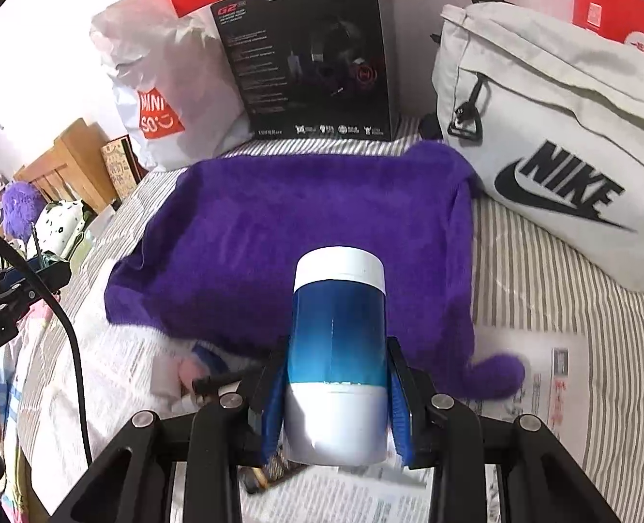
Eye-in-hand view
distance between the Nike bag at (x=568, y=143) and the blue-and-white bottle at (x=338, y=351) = 24.1cm
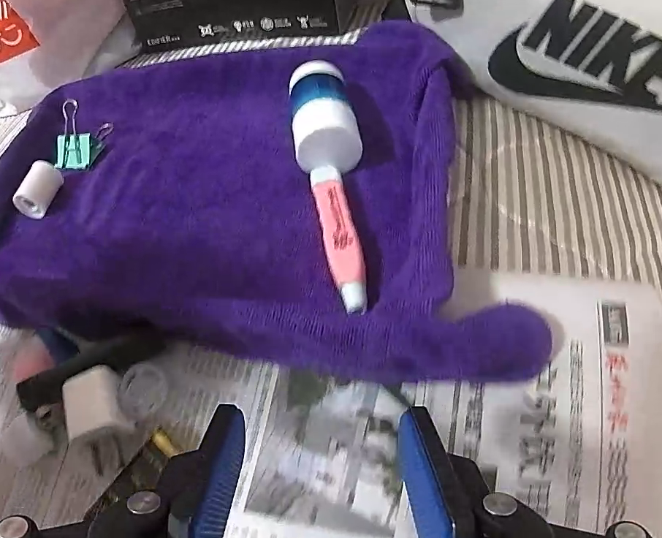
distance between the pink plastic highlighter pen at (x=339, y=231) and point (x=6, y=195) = 27.1cm
